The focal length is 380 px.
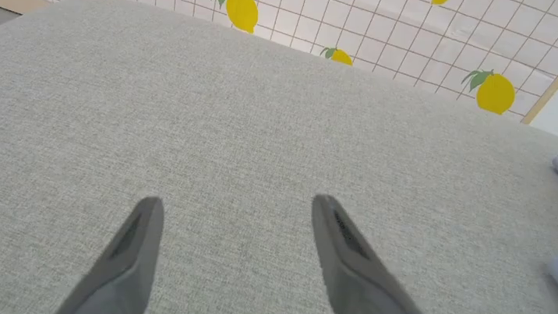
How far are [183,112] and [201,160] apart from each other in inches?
1.92

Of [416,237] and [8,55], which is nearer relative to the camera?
[416,237]

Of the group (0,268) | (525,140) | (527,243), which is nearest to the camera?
(0,268)

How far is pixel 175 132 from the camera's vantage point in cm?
23.6

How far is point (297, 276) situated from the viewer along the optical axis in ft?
0.588

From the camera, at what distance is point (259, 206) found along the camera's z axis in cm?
20.5

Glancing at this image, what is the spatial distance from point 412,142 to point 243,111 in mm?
127

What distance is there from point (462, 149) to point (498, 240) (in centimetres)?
9.4

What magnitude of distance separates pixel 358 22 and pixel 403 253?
750mm

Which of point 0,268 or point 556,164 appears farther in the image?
point 556,164

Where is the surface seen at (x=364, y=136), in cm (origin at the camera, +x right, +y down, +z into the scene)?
(6.0, -1.4, 28.6)

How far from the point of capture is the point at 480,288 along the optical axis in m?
0.204

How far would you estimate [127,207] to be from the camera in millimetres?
183

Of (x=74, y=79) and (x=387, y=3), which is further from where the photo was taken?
(x=387, y=3)

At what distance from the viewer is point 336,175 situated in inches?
9.49

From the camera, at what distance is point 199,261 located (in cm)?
17.2

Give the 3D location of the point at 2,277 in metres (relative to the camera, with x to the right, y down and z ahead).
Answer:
(-0.117, 0.051, 0.143)

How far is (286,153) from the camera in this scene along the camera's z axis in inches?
9.69

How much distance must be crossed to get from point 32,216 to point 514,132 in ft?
1.290

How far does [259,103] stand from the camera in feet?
0.934

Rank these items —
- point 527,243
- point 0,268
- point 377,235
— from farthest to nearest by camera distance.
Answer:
point 527,243 → point 377,235 → point 0,268

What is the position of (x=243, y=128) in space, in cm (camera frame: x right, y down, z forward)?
(-2.4, -2.0, 25.5)

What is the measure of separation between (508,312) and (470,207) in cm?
7.2
